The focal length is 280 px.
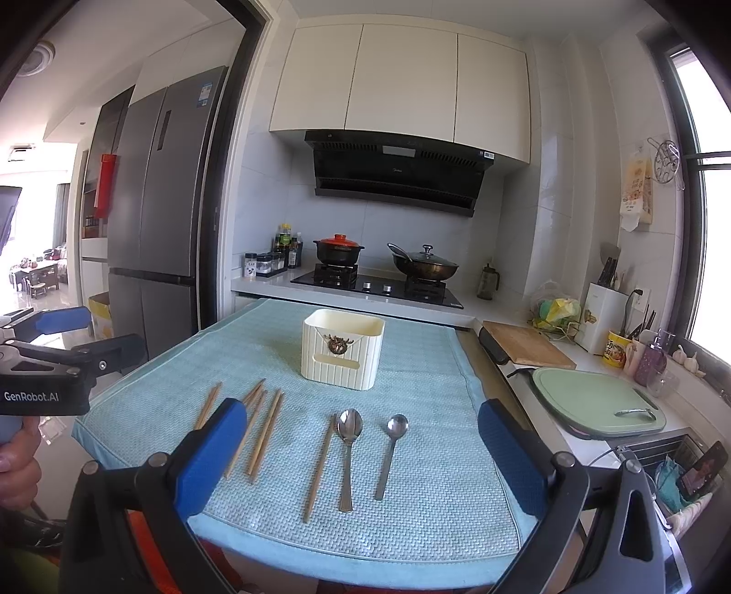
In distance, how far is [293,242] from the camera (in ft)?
5.019

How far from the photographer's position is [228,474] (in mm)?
307

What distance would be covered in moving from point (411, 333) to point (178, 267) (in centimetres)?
107.3

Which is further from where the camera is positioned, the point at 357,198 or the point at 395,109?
the point at 357,198

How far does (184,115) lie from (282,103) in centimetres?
50.4

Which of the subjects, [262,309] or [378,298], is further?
[378,298]

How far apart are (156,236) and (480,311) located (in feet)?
5.154

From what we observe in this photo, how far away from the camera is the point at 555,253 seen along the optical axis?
988 mm

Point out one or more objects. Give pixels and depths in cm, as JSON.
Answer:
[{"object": "chopsticks", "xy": [264, 436], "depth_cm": 39.4}, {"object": "spoons", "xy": [350, 453], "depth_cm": 39.3}, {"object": "box", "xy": [341, 348], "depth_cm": 55.6}]

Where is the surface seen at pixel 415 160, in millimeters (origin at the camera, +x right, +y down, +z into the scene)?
(270, -781, 1238)

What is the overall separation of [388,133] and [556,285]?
0.992 meters

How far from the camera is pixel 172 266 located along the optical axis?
3.623 ft

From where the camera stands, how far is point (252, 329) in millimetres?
806

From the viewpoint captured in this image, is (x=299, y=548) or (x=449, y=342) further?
(x=449, y=342)

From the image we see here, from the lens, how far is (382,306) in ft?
3.534

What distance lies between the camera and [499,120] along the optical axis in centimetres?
95.9

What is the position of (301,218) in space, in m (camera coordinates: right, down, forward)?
(-0.359, -0.589, 1.591)

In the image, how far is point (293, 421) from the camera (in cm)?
44.6
